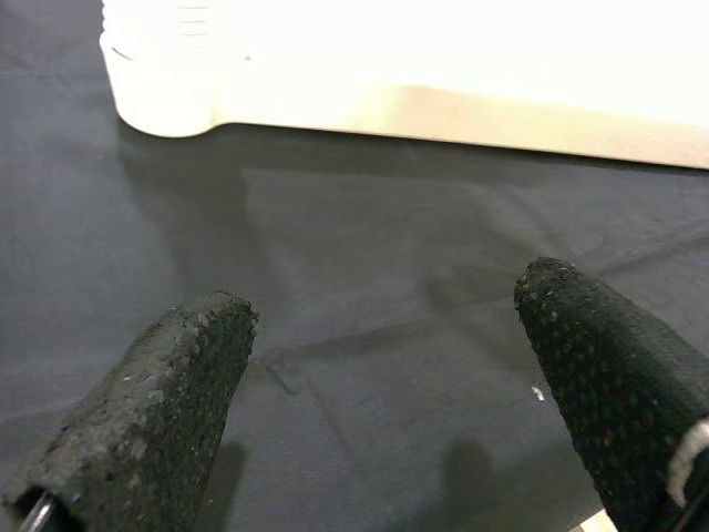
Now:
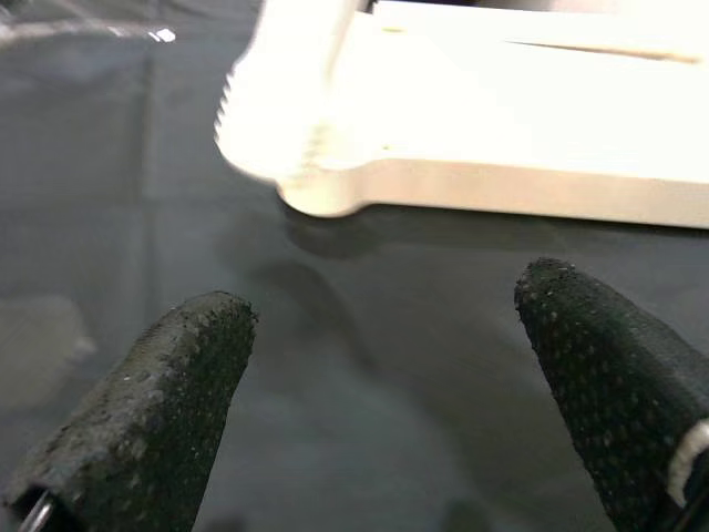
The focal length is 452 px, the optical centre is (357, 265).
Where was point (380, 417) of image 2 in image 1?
hidden
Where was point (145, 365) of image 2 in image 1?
on the gripper
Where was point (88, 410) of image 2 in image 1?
on the gripper
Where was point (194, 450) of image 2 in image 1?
on the gripper
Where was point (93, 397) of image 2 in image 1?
on the gripper
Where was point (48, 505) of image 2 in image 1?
on the gripper
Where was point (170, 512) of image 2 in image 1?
on the gripper
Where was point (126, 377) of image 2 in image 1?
on the gripper
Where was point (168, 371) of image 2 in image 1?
on the gripper
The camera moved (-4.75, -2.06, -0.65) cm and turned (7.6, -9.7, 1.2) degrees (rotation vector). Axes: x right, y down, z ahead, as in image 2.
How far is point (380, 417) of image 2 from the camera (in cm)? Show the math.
Match in image 1: hidden, so can't triangulate
Depth: about 19.8 cm
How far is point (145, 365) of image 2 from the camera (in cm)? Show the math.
Match in image 1: it moves with the camera, so can't triangulate
Depth: about 6.6 cm
